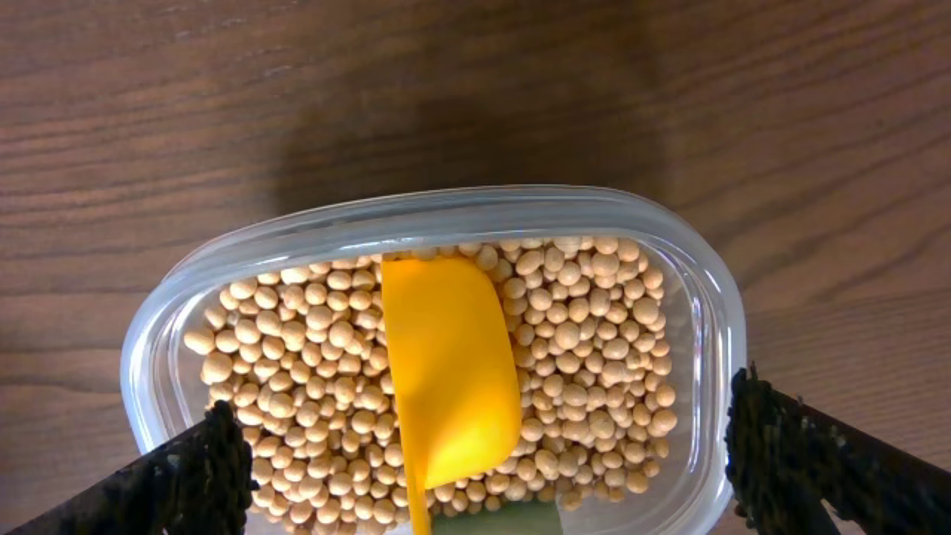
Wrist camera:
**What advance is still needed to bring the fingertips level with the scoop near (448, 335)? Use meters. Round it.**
0.04 meters.

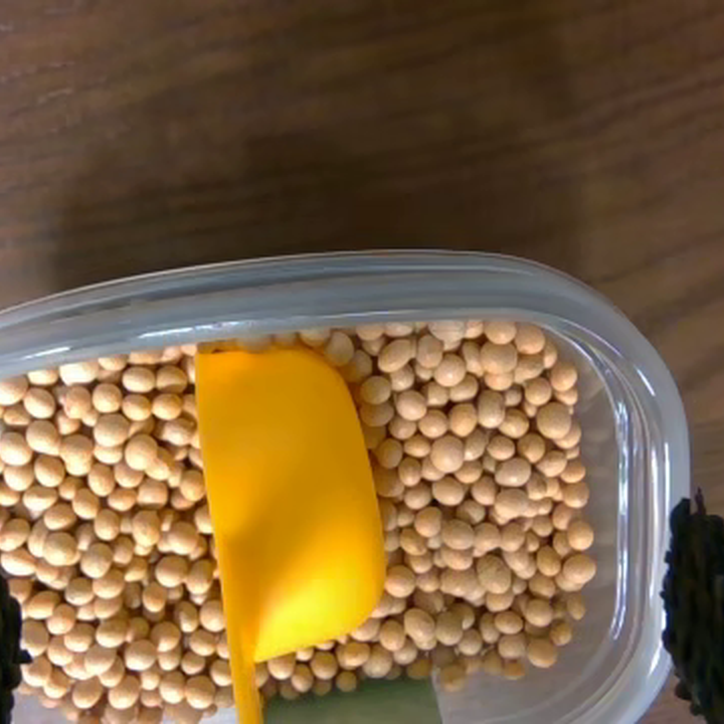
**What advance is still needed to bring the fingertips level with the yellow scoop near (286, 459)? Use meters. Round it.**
0.03 meters.

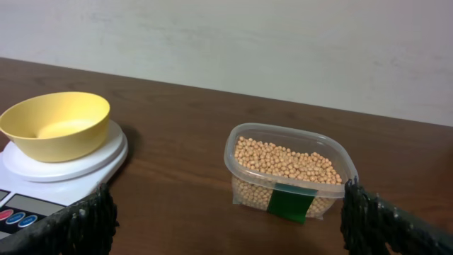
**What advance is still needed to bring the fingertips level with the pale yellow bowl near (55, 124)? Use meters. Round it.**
0.22 meters.

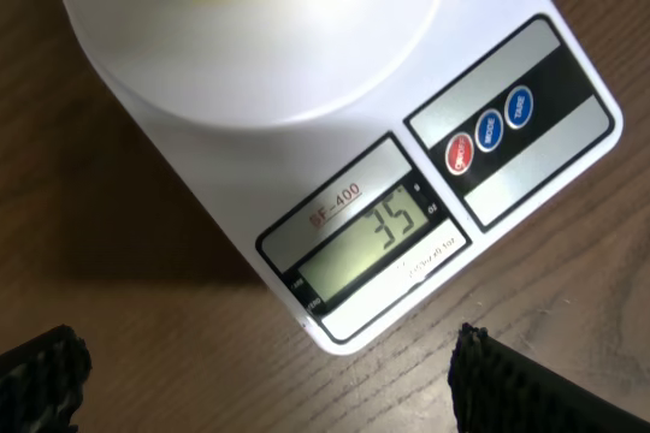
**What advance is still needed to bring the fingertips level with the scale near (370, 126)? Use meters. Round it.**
0.08 meters.

